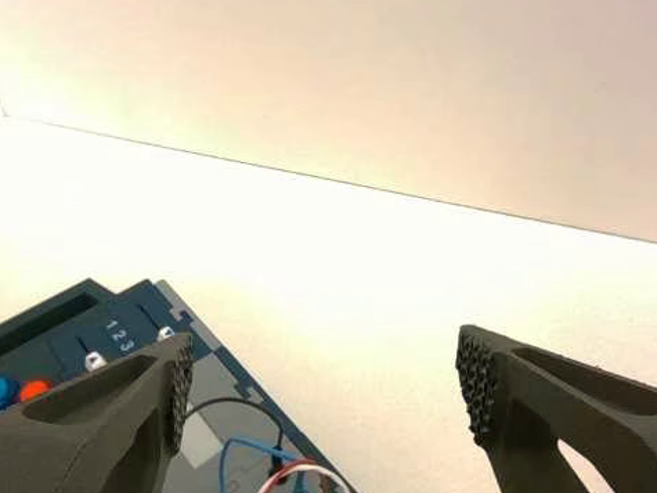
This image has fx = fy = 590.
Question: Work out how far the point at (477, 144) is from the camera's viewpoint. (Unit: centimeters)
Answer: Approx. 64.6 cm

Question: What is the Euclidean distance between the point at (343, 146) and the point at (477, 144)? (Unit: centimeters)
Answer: Approx. 15.6 cm

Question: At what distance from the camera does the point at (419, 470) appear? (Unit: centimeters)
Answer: Approx. 46.3 cm

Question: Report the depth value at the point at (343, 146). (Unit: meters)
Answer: Approx. 0.709 m

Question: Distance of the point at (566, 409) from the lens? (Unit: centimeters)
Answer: Approx. 8.4 cm

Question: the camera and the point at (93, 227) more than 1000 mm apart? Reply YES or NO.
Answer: NO

